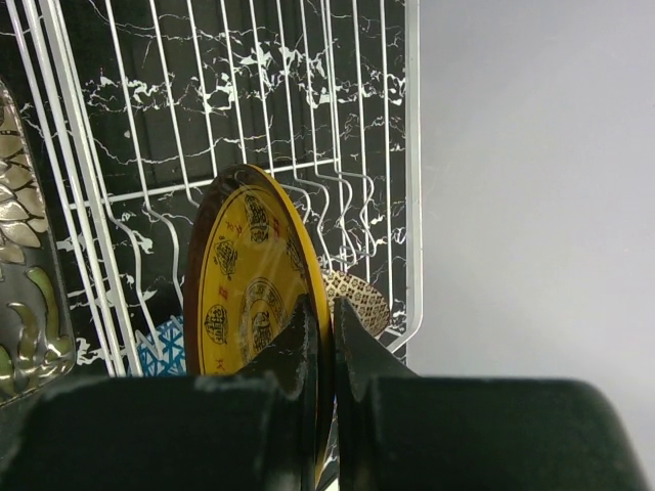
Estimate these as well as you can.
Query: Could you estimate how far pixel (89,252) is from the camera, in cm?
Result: 28 cm
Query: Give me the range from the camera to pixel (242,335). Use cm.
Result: 21 cm
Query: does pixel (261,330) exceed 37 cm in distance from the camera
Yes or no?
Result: no
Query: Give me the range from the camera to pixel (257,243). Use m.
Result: 0.19 m
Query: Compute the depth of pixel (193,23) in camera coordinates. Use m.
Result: 0.32 m
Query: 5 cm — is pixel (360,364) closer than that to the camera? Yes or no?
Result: no
